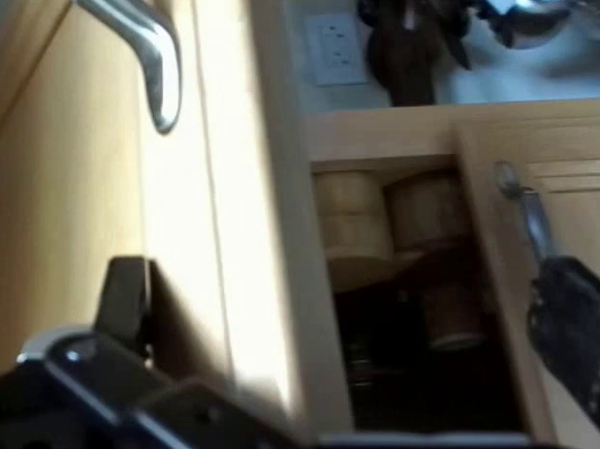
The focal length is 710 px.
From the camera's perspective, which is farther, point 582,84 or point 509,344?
point 582,84

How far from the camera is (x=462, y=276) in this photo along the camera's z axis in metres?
0.607

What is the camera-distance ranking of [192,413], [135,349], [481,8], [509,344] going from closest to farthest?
[192,413] < [135,349] < [509,344] < [481,8]

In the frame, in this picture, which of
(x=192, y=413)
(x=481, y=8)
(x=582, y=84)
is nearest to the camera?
(x=192, y=413)

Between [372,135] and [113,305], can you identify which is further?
[372,135]

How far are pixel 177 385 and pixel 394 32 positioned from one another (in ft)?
2.753

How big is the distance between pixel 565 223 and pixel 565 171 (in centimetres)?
3.8

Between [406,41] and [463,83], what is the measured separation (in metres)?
0.115

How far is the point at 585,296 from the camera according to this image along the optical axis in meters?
0.148

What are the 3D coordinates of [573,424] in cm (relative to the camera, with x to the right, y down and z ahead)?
(16.0, 11.9, 44.4)

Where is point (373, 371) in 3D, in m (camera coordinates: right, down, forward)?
(0.064, 0.132, 0.650)

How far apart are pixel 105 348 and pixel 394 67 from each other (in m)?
0.814

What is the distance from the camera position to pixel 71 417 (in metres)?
0.108

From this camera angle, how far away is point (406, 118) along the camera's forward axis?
0.531 meters

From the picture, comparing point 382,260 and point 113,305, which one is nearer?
point 113,305

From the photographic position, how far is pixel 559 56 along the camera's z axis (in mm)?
989

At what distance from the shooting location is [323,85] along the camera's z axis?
3.043ft

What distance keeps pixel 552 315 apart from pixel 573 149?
0.387m

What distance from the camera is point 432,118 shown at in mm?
534

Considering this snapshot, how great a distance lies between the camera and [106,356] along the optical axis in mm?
111

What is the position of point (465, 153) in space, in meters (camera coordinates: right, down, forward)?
(0.113, -0.049, 0.509)

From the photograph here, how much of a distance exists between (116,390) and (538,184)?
0.445 m

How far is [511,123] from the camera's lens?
1.717ft
